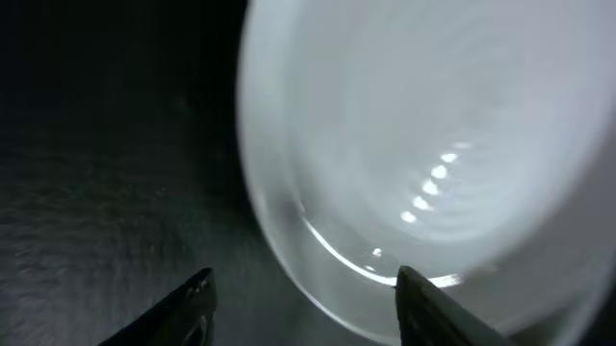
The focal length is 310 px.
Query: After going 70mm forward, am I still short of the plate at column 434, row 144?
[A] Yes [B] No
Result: B
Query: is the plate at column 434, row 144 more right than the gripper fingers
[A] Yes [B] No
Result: A
